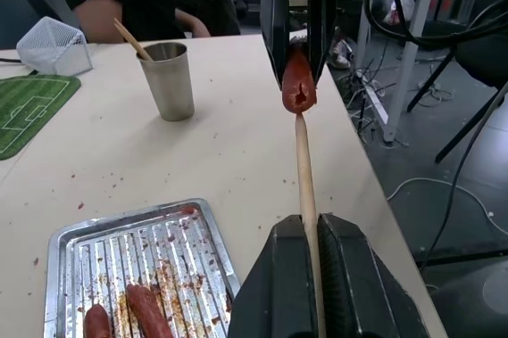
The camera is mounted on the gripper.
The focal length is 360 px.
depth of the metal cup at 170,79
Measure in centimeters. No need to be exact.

45

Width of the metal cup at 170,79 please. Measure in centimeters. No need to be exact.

5

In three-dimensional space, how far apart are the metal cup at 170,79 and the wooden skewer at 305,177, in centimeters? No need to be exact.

40

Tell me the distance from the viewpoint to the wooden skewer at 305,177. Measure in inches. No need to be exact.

4

